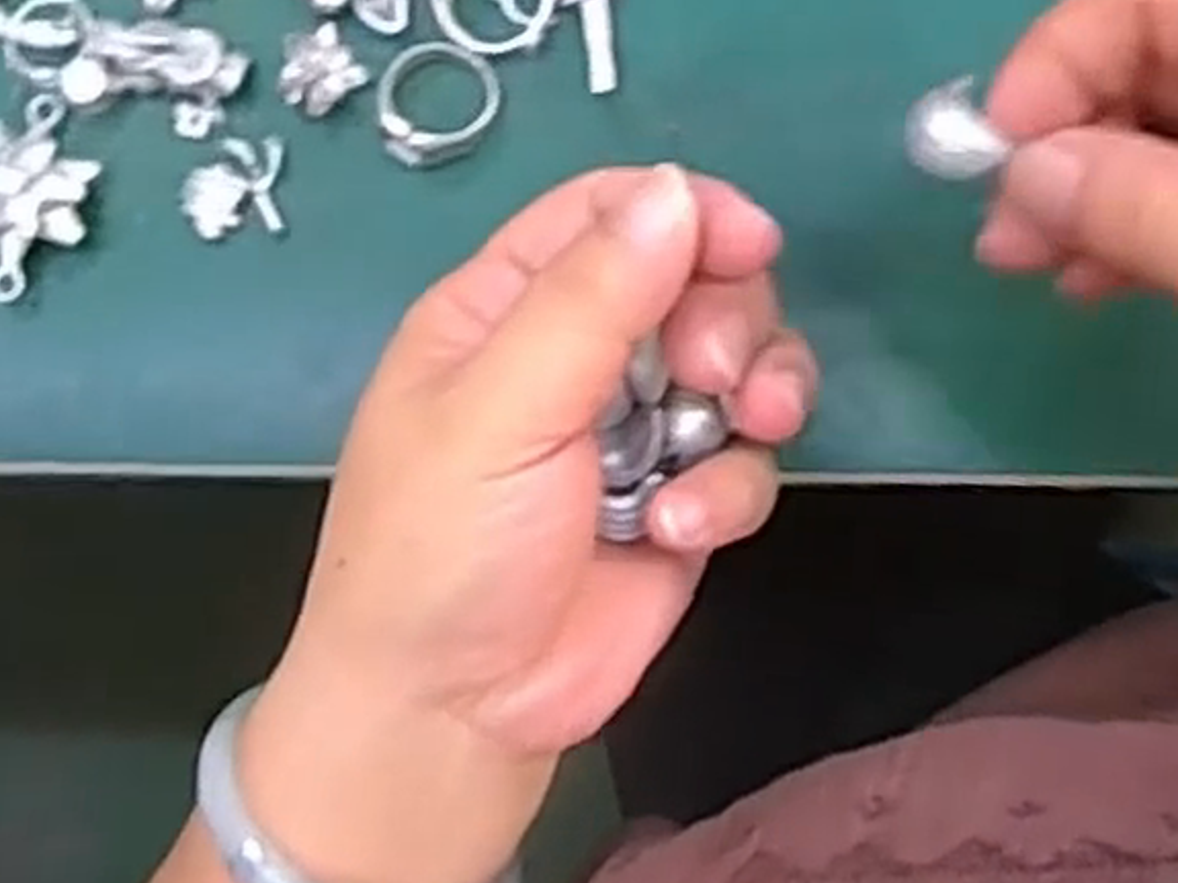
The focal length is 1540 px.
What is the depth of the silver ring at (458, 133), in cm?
33.2
